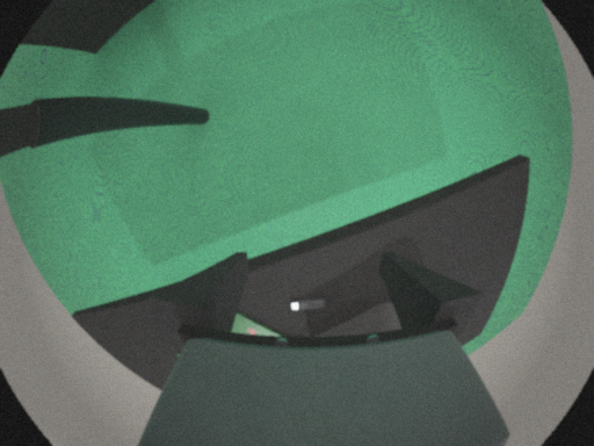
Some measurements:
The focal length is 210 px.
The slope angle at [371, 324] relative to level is 90°.
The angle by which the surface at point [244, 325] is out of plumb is 72°.
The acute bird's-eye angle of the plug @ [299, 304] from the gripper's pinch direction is 3°.
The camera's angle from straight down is 26°.
